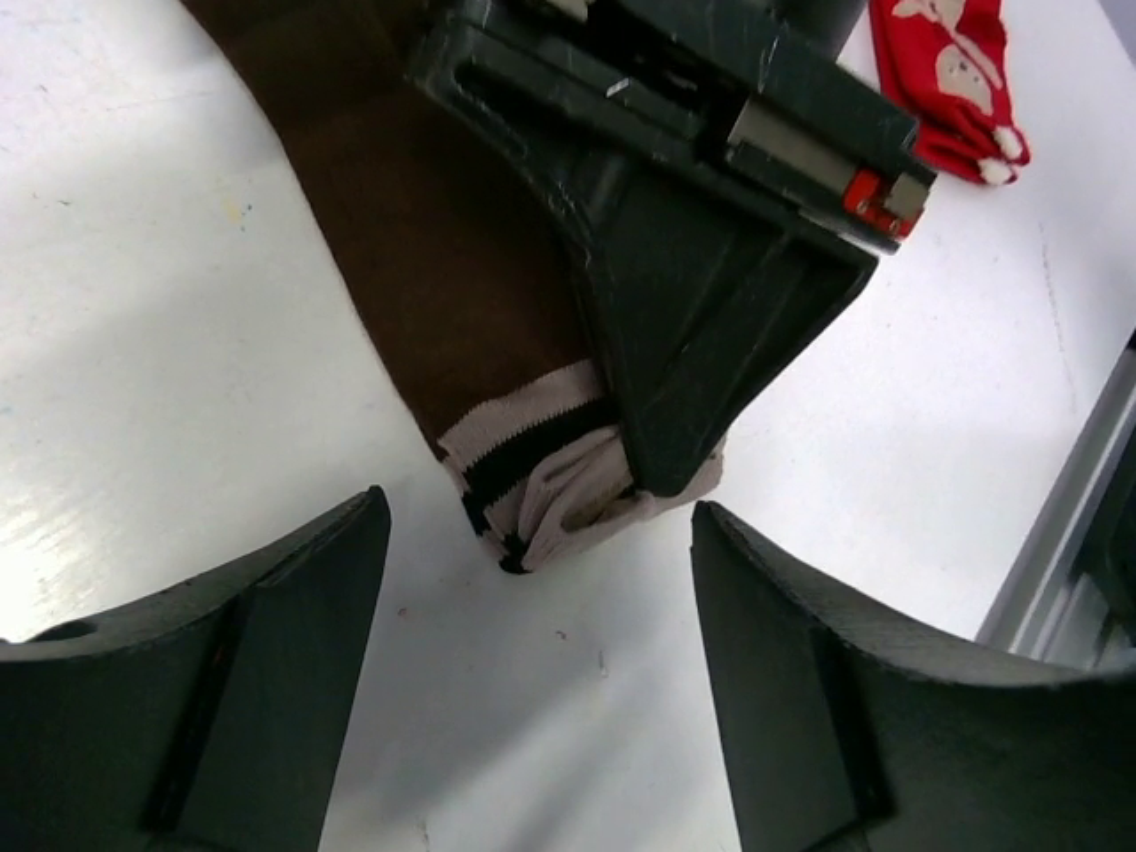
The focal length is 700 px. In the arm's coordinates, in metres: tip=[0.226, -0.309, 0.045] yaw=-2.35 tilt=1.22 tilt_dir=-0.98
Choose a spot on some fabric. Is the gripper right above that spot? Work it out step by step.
Fabric: at (941, 48)
Going straight down, the gripper lands at: (483, 531)
Offset right in the image: about 0.202 m
Offset up in the image: about 0.231 m
Image right, in the arm's axes = (cos(yaw), sin(yaw)) = (cos(-2.35), sin(-2.35)) = (-0.703, -0.711)
Image up, in the arm's axes = (-sin(yaw), cos(yaw)) = (0.711, -0.703)
Move = offset right * image right + offset up * image up = 0.202 * (-0.703, -0.711) + 0.231 * (0.711, -0.703) = (0.022, -0.306) m
Target = tip + move = (0.226, -0.309) + (0.022, -0.306) = (0.248, -0.615) m
Length of the move = sqrt(0.022^2 + (-0.306)^2) = 0.307 m
Lined up (within 0.02 m)? 0.307 >= 0.02, so no
